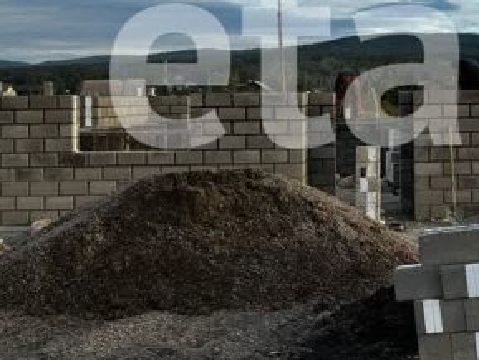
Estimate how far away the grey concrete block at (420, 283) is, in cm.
850.8
